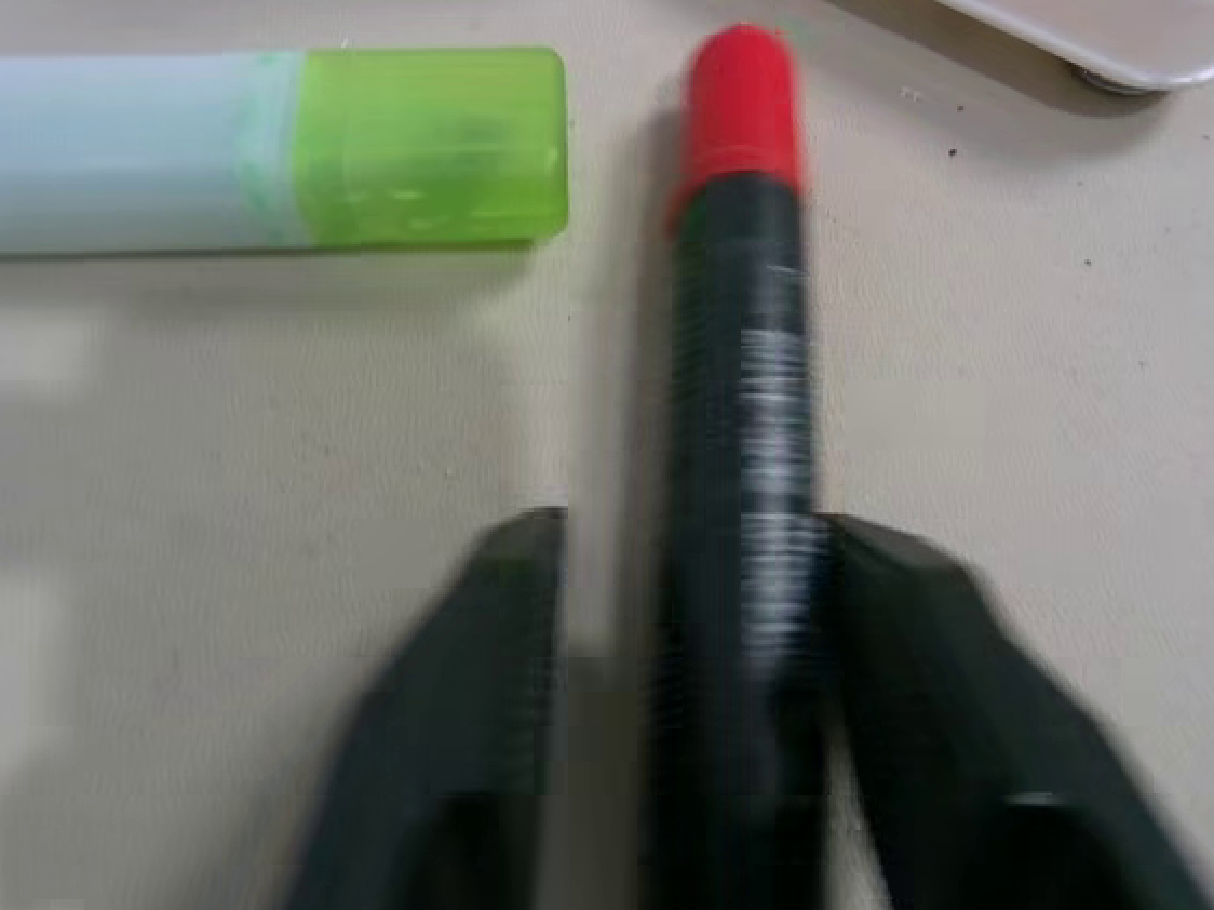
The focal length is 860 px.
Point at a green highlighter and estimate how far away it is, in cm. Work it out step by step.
Position in the image: (342, 148)
Edge pixels: (254, 54), (258, 246)
Size in pixels = √((258 − 254)² + (246 − 54)²) = 192 px
Physical size ≈ 2.4 cm
Distance = focal length × physical size ÷ size in pixels = 860 × 2.4 ÷ 192 = 10.8 cm
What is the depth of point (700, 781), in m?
0.09
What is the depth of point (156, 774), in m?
0.10
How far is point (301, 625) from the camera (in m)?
0.10
